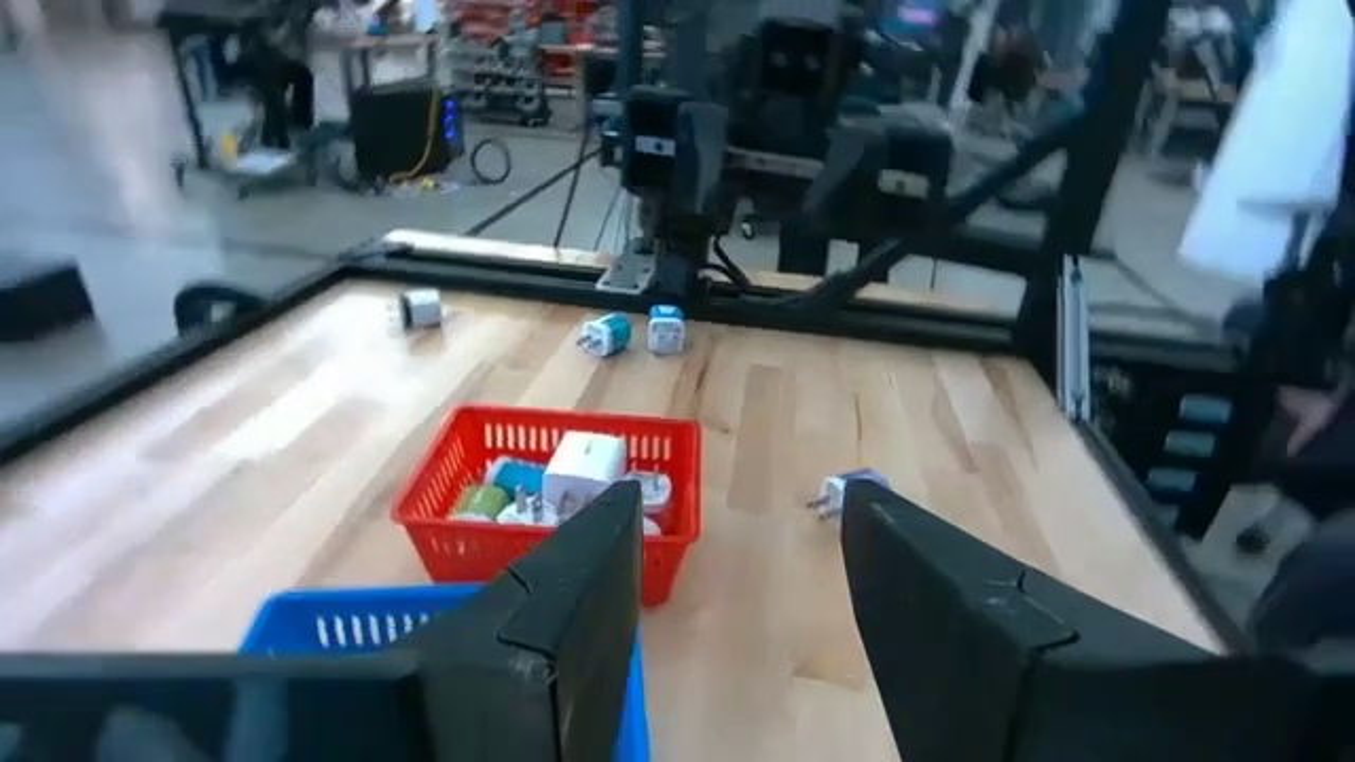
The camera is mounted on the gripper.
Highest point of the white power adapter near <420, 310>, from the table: 2.6 cm
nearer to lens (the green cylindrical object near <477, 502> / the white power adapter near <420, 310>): The green cylindrical object
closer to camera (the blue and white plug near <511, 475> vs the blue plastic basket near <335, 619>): The blue plastic basket
